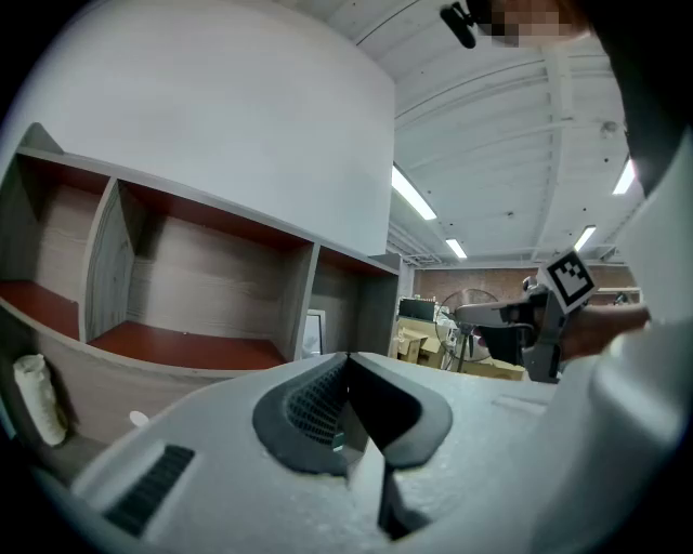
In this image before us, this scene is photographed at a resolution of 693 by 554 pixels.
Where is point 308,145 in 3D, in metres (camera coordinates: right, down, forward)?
(-0.108, -0.359, 0.377)

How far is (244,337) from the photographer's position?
291 mm

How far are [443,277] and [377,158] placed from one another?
527.0 centimetres

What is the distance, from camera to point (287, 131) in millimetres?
334

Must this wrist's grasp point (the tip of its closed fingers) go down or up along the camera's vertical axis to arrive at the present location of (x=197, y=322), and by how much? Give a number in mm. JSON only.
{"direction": "down", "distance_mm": 36}

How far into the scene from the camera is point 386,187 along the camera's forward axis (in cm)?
61.0

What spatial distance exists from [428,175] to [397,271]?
7.391ft

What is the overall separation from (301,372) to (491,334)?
0.831ft

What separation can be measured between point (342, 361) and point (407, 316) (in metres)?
2.672

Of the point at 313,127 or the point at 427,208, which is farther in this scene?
the point at 427,208

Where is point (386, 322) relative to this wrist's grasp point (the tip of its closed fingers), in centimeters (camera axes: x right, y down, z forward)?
(9.5, 7.4, 30.7)

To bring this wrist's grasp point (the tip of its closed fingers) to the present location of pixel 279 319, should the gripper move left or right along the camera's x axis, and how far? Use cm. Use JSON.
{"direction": "left", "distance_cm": 14.1}

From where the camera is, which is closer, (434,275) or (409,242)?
(409,242)

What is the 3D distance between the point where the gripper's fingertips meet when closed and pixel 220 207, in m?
0.224

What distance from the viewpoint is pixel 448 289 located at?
15.308 ft

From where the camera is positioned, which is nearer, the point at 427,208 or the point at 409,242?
the point at 427,208

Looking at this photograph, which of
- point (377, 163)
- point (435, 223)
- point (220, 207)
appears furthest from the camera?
point (435, 223)

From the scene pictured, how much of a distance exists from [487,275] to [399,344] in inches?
166.04

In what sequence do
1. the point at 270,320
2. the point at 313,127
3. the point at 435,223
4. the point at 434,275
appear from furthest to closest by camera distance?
the point at 434,275, the point at 435,223, the point at 313,127, the point at 270,320

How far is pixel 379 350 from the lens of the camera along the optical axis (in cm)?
41.0

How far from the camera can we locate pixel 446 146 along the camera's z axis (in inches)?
55.04

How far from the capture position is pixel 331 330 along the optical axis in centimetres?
43.7

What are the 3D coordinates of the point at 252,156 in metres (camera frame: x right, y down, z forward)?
(-0.211, -0.266, 0.288)

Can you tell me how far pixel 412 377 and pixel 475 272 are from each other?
5.655 metres

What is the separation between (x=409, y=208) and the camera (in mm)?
2710

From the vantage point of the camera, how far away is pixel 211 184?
0.241 metres

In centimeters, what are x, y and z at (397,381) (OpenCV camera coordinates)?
(2.4, 5.1, 6.9)
